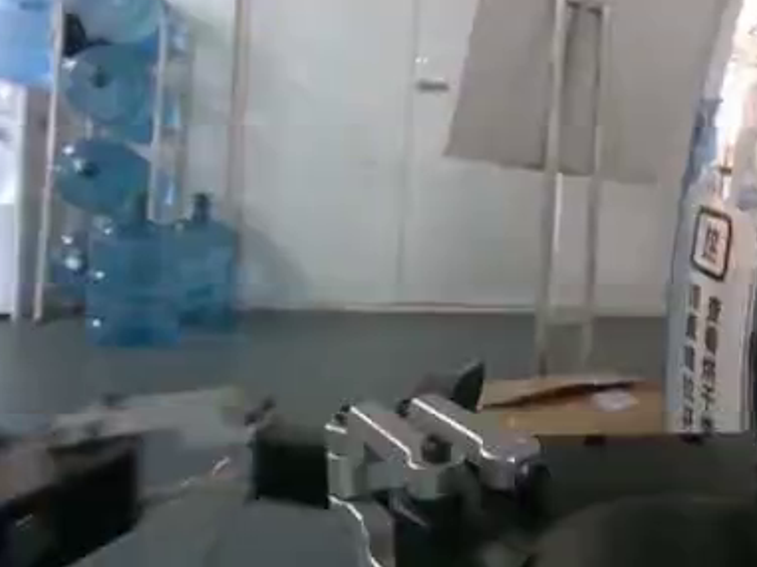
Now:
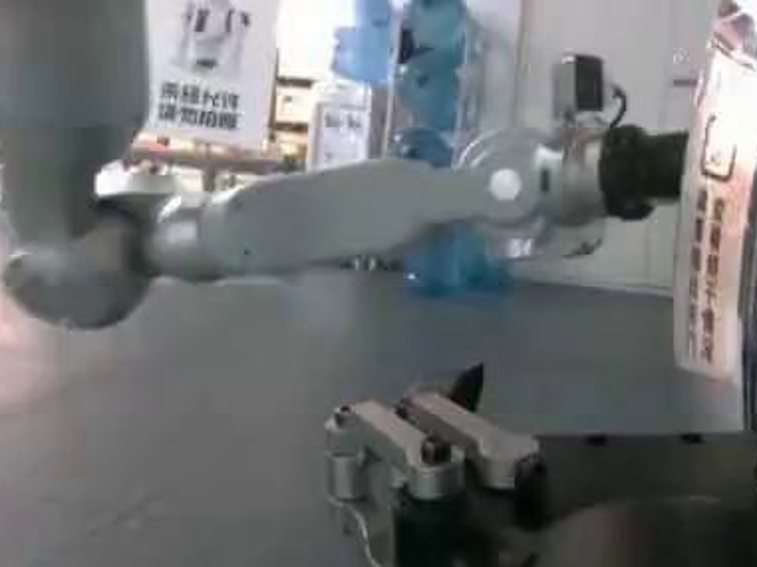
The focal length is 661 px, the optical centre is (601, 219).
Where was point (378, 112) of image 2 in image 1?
[35, 118]
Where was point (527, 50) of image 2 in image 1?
[246, 48]
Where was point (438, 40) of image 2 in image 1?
[120, 31]
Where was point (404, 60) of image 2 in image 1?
[71, 54]
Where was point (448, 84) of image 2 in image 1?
[138, 85]
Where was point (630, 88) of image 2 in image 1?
[373, 92]
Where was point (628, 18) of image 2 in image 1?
[366, 16]
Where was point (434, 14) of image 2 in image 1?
out of view
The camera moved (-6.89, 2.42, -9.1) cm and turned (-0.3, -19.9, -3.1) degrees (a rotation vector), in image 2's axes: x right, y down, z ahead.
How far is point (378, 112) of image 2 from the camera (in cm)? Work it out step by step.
Same point in image 1: (35, 118)
Lens distortion: too large to triangulate
Depth by eye ≈ 272.7 cm
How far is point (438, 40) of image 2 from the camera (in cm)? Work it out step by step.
Same point in image 1: (120, 31)
Lens distortion: too large to triangulate
Depth by eye ≈ 274.8 cm
